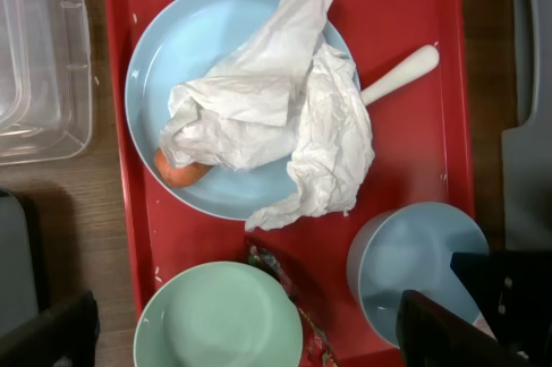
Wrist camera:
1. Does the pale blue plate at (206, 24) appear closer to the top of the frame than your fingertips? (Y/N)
Y
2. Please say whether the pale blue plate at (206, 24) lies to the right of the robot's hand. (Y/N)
N
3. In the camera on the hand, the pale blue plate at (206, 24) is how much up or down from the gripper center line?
up by 55 millimeters
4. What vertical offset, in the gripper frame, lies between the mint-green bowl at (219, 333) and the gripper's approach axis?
down by 174 millimeters
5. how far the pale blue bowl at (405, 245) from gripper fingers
266 millimeters
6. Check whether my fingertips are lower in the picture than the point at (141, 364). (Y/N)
N
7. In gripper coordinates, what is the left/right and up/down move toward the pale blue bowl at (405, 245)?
right by 136 millimeters, down by 122 millimeters
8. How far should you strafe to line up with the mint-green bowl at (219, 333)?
left by 26 millimeters
